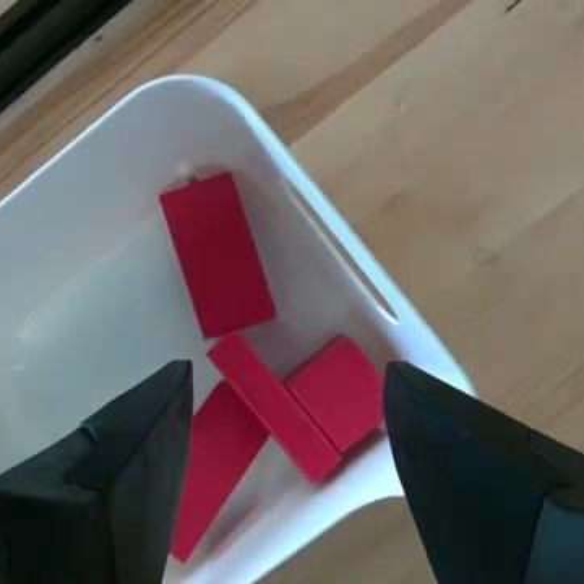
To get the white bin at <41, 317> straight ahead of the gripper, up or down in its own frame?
Down
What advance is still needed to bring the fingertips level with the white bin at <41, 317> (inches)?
4.6 inches
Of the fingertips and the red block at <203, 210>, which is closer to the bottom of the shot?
The fingertips
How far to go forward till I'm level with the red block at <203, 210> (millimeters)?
112 millimeters
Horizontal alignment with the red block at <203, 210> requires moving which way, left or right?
Left
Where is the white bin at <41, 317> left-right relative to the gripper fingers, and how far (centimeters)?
Left by 10.1 centimeters
